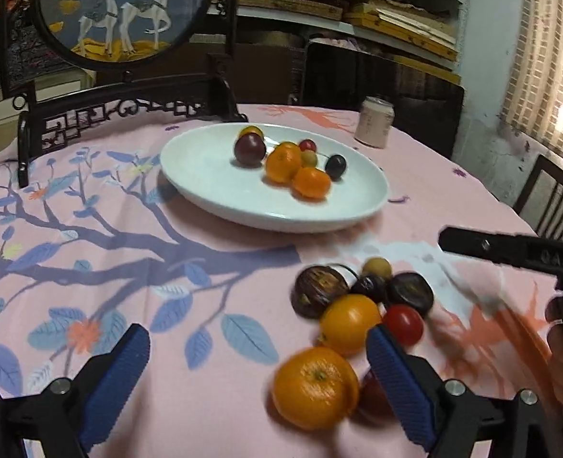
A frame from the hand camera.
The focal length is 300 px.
[request] Tell me the distance from the viewpoint to pixel (263,15). Say it as you would aloud.
[reply] One hundred centimetres
[request] Tell me the distance from the viewpoint to pixel (458,347). Say it as you would aloud.
[reply] Nineteen centimetres
[request] Tell me the distance from the viewpoint to pixel (153,97). Say it as you would aloud.
[reply] Forty-three centimetres
[request] Tell me the distance from the viewpoint to pixel (451,295). Say it as you would aloud.
[reply] Twenty-three centimetres
[request] Tell me the distance from the viewpoint to pixel (380,150). Say it as you would aloud.
[reply] Fifty-three centimetres
[request] Tell me the distance from the viewpoint to pixel (108,448). Say it as you would aloud.
[reply] Ten centimetres
